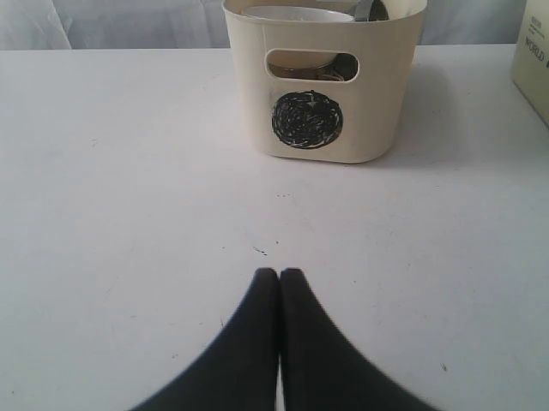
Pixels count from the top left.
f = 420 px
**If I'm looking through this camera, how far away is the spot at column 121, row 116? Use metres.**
It's about 0.525 m away.

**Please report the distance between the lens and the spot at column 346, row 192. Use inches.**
It's about 15.3 in away.

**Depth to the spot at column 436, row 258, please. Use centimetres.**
I'd estimate 32.1 cm.

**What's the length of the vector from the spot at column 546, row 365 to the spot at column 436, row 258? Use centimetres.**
roughly 9.5 cm

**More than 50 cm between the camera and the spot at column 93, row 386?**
no

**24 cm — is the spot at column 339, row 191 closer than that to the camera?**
no

